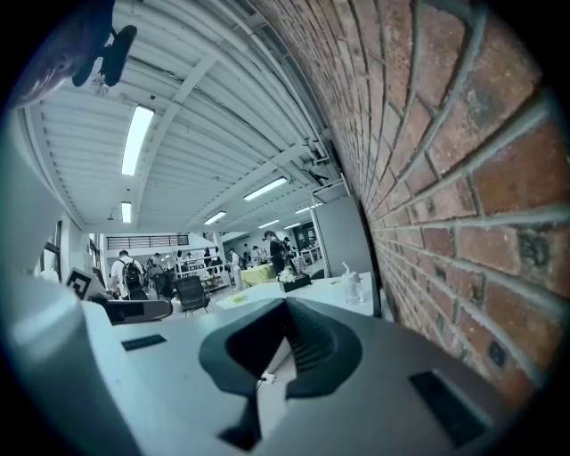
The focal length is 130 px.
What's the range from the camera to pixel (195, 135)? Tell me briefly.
The estimated depth of pixel (195, 135) from the camera is 1.55 metres.
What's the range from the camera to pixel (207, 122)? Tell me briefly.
The estimated depth of pixel (207, 122) from the camera is 1.42 metres.
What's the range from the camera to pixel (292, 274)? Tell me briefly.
The estimated depth of pixel (292, 274) from the camera is 1.09 metres.
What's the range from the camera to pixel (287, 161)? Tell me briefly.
The estimated depth of pixel (287, 161) from the camera is 2.49 metres.
